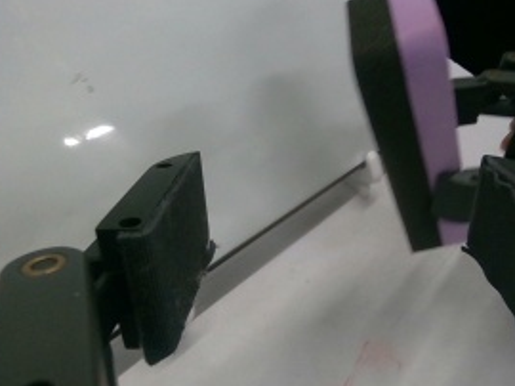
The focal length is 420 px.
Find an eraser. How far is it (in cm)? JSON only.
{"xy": [411, 117], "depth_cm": 14.4}
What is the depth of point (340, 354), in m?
0.23
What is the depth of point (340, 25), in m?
0.26
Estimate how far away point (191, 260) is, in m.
0.10
